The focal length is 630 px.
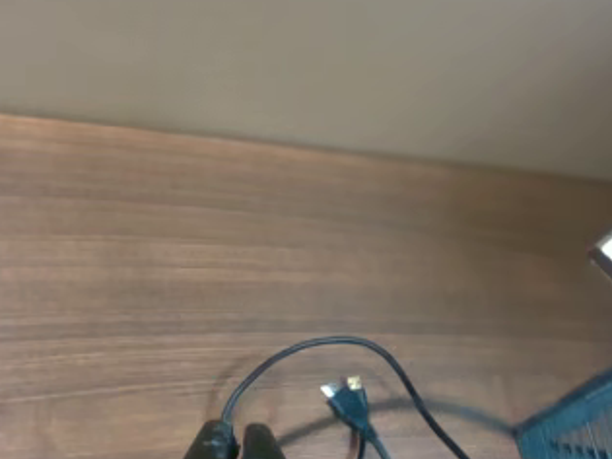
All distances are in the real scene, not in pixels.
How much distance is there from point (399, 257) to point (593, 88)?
321mm

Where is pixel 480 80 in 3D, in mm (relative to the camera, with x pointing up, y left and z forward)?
(164, -190, 715)

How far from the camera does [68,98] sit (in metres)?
0.582

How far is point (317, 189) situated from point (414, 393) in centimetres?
23.7

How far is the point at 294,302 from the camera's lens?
1.961 feet

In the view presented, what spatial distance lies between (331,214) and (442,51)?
202 mm

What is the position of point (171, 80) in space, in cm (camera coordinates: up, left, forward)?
(14.4, 13.0, 59.9)

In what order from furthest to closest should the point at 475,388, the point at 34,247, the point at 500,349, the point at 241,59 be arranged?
the point at 500,349 > the point at 475,388 > the point at 241,59 > the point at 34,247

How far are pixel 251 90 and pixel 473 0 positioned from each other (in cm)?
22.8

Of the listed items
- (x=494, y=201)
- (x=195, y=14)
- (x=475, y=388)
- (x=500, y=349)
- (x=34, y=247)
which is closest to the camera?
(x=34, y=247)

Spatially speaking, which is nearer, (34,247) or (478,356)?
(34,247)

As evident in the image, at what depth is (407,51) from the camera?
647 millimetres

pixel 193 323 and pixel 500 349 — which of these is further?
pixel 500 349

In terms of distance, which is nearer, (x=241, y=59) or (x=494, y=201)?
(x=241, y=59)

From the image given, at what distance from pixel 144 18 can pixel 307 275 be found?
0.925 feet

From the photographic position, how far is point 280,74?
63.0cm

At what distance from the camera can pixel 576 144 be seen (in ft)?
2.885

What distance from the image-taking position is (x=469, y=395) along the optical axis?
2.061 ft

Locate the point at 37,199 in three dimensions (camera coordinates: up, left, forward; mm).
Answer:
(27, 237, 536)

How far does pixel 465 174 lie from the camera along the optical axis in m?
0.835

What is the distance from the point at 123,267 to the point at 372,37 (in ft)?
1.056

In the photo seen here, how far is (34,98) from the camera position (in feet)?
1.872

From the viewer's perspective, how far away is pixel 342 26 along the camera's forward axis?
23.50 inches
